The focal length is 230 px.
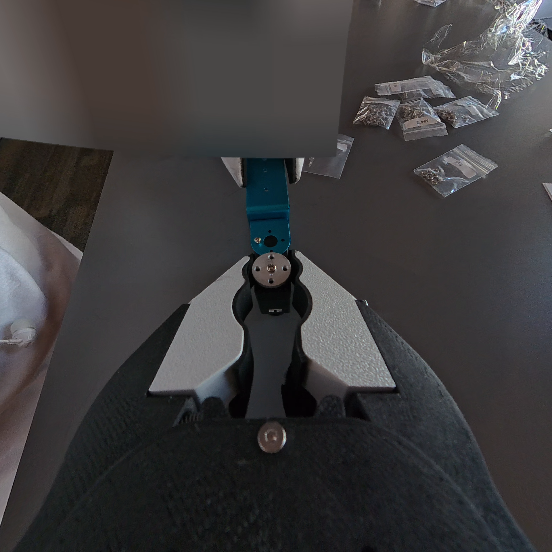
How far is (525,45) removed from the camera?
0.292 m

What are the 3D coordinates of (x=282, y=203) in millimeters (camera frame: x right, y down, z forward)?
(4, -42, 134)

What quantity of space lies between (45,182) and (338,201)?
2510 mm

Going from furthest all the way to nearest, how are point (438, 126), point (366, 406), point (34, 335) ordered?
1. point (438, 126)
2. point (34, 335)
3. point (366, 406)

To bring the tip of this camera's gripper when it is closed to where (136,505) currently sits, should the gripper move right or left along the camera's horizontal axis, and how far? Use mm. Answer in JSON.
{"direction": "left", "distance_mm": 23}

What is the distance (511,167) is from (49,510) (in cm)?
34.7

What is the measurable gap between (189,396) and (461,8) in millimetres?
654

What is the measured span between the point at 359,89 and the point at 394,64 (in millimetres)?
79

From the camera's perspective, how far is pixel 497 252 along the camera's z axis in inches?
6.99

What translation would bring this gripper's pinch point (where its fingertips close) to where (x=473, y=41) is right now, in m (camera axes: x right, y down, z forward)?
(0.250, -0.281, 0.137)

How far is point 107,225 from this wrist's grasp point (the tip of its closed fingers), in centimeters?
16.0

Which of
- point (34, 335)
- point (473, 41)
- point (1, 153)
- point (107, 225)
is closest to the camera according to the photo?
point (34, 335)

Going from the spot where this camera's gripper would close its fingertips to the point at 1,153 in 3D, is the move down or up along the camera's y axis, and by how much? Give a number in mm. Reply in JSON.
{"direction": "up", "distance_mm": 1032}

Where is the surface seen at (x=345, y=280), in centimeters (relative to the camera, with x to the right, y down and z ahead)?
(5.2, 0.4, 17.2)

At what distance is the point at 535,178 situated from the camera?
8.24 inches

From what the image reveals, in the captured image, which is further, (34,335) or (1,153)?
(1,153)

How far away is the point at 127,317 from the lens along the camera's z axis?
0.545ft

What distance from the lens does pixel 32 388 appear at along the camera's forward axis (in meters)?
0.162

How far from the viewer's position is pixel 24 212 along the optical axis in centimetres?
23.1

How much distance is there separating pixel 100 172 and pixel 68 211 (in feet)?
1.315

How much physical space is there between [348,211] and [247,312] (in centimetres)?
14.0

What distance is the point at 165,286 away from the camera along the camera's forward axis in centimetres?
17.6

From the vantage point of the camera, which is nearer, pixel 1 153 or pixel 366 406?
pixel 366 406

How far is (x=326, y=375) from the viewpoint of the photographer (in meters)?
0.067

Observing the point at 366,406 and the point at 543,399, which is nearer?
the point at 366,406

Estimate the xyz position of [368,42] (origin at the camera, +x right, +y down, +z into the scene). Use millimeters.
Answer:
(135, -342, 340)

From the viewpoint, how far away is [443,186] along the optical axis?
0.210m
